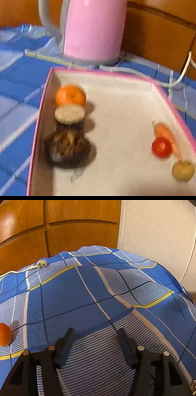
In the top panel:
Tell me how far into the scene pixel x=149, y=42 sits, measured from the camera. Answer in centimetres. roughly 53.2 centimetres
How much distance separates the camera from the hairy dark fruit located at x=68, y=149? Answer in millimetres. roughly 171 millimetres
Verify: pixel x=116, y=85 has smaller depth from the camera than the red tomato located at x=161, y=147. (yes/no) no
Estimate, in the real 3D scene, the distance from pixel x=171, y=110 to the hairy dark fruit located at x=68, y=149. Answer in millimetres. roughly 176 millimetres
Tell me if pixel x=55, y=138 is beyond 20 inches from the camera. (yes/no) no
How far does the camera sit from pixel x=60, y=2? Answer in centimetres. roughly 56.7 centimetres
